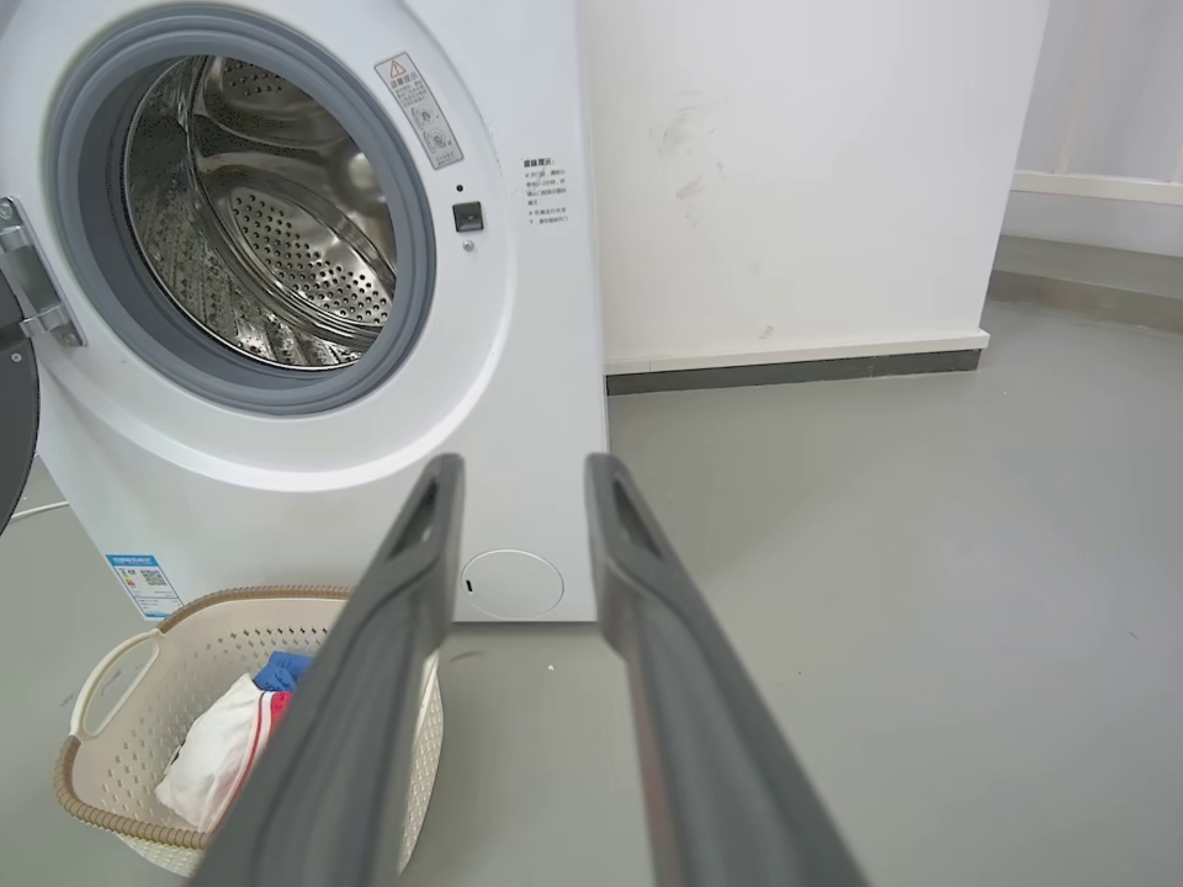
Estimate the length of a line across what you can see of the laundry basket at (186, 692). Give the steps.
Real size ≈ 23.2 cm
Edges: (109, 831), (245, 589)
Size in the image = sqrt((245 - 109)^2 + (831 - 589)^2) = 278 px
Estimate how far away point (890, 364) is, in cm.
109.2
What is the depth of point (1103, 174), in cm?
122.3
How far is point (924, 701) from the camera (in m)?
0.588
